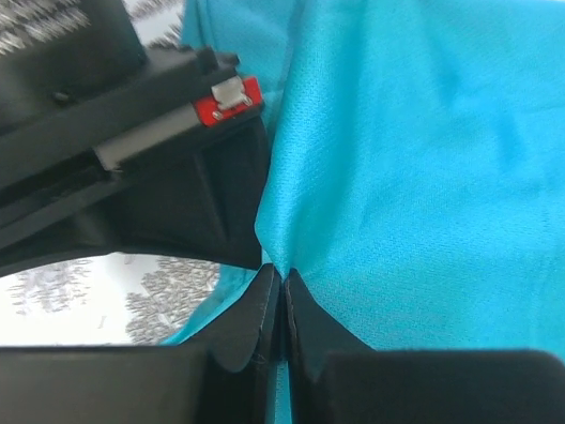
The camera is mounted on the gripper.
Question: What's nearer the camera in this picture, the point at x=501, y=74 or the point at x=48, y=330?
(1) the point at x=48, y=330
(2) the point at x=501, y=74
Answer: 2

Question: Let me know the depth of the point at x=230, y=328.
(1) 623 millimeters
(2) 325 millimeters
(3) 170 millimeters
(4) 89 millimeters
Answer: 4

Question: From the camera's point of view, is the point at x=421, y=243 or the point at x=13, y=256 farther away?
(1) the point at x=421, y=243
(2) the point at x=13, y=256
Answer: 1

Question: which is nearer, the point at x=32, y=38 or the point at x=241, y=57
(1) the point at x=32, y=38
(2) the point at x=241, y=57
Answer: 1

